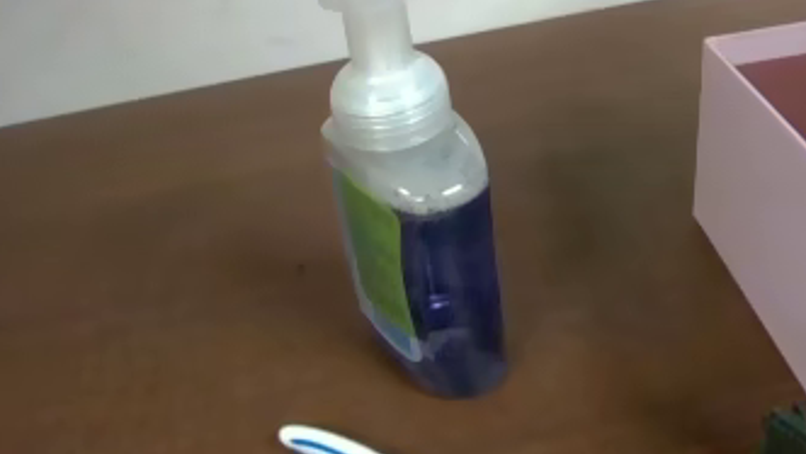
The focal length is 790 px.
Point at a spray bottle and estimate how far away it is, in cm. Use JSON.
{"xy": [411, 178], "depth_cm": 26.3}
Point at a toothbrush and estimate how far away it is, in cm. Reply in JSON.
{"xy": [319, 445], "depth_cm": 29.6}
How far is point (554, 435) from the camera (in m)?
0.29
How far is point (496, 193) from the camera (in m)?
0.44
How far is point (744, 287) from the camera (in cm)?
33.9
